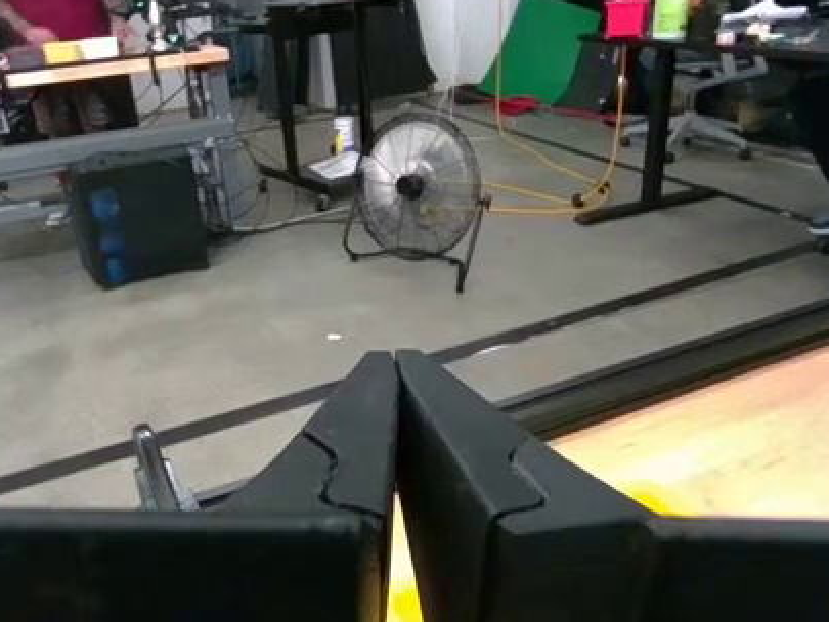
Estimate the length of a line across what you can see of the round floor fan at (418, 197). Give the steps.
True size ≈ 50.6 cm
Edges: (402, 255), (442, 118)
Apparent size = √((442 − 402)² + (255 − 118)²) = 143 px
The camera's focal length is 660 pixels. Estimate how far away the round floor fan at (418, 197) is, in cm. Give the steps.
Distance = focal length × true size ÷ apparent size = 660 × 50.6 ÷ 143 = 233.5 cm
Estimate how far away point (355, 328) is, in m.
2.124
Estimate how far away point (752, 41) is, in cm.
192.3
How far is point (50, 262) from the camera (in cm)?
283.1
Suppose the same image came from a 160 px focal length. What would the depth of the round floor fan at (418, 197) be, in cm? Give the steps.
Distance = focal length × true size ÷ apparent size = 160 × 50.6 ÷ 143 = 56.6 cm
